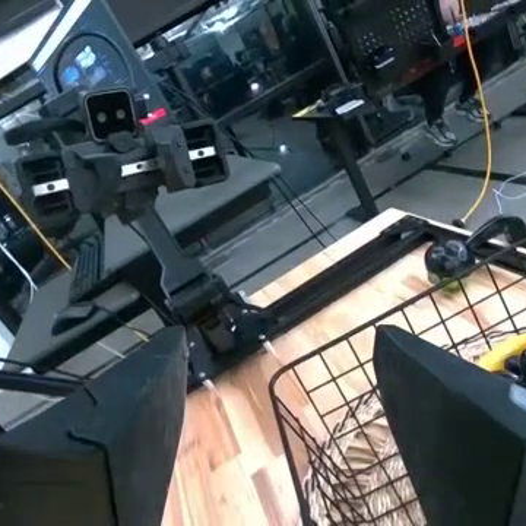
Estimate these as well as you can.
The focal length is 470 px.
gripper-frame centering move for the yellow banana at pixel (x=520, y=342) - right 22.1 cm and down 14.6 cm
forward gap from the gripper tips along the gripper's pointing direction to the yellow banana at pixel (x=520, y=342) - 25.0 cm
